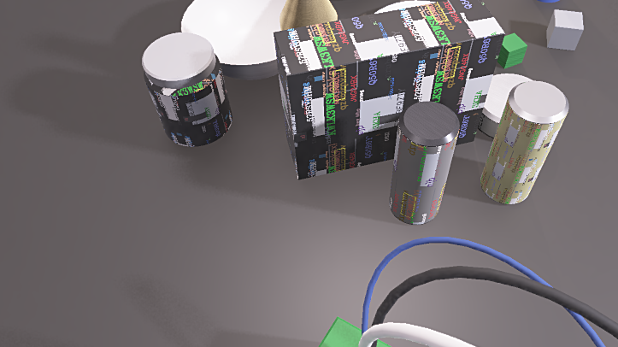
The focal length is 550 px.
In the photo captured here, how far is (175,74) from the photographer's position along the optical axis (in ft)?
1.859

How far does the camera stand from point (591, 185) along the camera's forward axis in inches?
23.15

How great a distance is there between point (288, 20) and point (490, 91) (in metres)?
0.247

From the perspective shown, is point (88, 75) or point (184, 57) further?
point (88, 75)

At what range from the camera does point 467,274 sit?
290mm

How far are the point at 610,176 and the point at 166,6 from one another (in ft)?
2.066

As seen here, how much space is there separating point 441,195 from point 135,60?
0.448 meters

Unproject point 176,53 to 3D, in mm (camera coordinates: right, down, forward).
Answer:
(-138, -125, 586)

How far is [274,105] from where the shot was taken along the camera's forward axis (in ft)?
2.241

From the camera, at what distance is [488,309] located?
50.9 cm

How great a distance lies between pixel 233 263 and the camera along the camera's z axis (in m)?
0.553

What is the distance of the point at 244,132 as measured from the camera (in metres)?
0.658

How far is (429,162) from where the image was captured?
0.482 m

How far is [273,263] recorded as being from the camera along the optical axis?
1.807 ft

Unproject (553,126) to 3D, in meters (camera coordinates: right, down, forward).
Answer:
(0.215, -0.041, 0.479)

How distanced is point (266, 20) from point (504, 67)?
321mm

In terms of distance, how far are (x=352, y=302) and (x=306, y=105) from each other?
192 mm

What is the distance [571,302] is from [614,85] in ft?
1.670

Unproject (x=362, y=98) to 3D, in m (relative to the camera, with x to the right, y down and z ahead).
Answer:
(0.052, -0.072, 0.534)
